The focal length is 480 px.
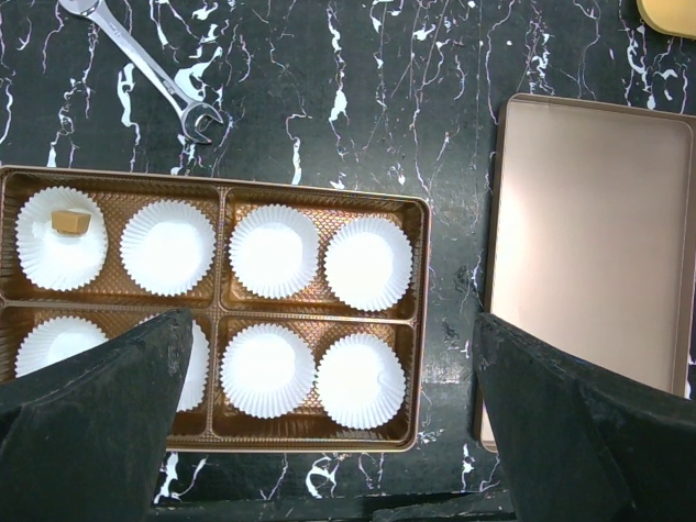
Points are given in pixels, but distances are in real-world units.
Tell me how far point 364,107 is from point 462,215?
5.11 inches

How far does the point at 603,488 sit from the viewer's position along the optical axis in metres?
0.077

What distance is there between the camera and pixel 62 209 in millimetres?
358

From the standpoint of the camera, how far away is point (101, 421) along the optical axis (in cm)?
9.3

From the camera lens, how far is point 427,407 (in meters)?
0.428

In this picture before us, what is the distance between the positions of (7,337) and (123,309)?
0.084 m

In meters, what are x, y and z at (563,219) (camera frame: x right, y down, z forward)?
(0.200, -0.039, 0.445)

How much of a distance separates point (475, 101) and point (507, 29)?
75 millimetres

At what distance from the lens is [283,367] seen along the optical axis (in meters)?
0.379

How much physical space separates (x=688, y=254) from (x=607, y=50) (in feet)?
0.690

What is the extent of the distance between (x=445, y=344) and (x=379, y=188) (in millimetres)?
152

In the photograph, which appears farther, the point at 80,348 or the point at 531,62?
the point at 531,62

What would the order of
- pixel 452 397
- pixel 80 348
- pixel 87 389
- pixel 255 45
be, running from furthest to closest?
pixel 452 397, pixel 255 45, pixel 80 348, pixel 87 389

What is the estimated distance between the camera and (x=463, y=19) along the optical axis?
431 millimetres

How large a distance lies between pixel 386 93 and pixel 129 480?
0.381 m

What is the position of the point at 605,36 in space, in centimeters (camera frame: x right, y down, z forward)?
(24.3, -21.1, 45.1)

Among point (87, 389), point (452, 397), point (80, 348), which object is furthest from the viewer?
point (452, 397)

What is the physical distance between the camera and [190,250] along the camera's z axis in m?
0.369

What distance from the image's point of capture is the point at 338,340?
0.390m

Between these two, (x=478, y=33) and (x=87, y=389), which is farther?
(x=478, y=33)

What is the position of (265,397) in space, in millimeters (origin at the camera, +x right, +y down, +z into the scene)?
(-66, 108, 375)

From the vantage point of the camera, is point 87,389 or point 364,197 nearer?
point 87,389

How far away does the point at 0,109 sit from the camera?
0.375 metres
